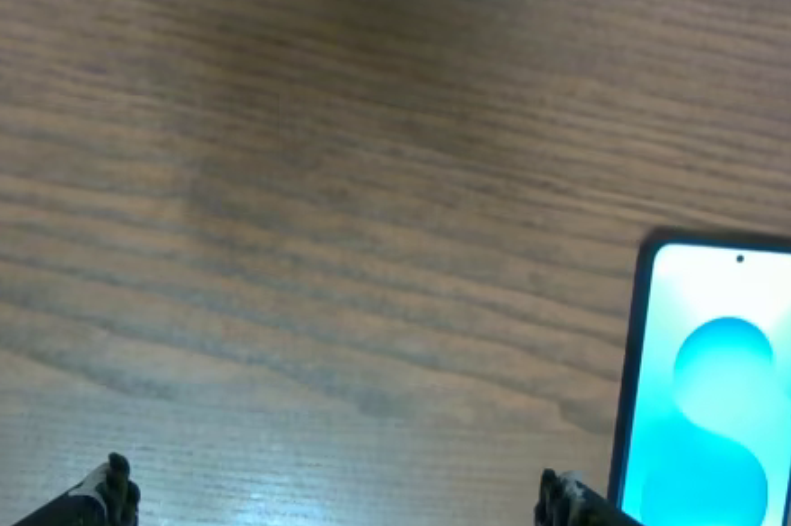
Give me the depth of the phone near (727, 287). (in cm) Approximately 22.2 centimetres
Work out how far left or right the phone near (727, 287) is from the claw. (in cm) Right: 14.8 centimetres
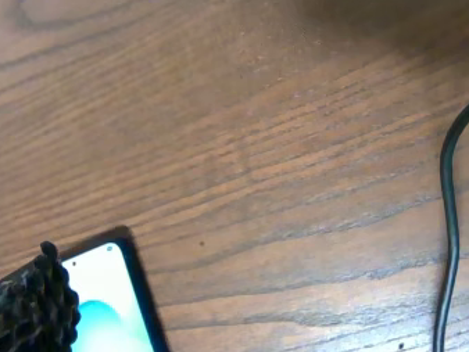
Give me the depth of the phone near (120, 341). (in cm) Approximately 25.2 centimetres
Work out how far left or right the phone near (120, 341) is from the claw. (in cm) Left: 8.9 centimetres
